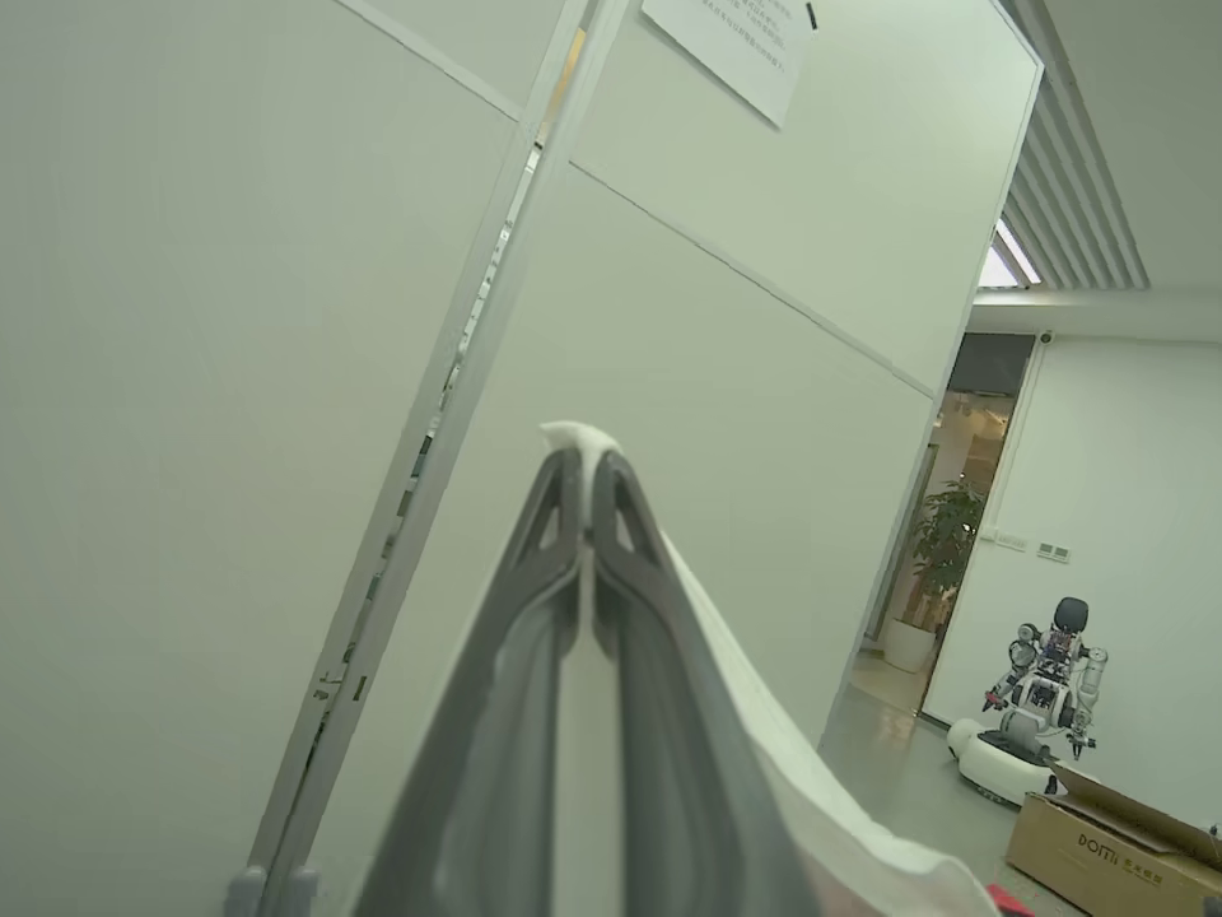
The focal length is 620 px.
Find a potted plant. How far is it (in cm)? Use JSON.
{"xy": [948, 524], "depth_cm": 445.9}
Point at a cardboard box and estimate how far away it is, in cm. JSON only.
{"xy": [1123, 861], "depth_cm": 204.6}
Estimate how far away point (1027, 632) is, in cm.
364.5
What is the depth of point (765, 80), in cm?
97.2
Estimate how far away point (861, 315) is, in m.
1.159
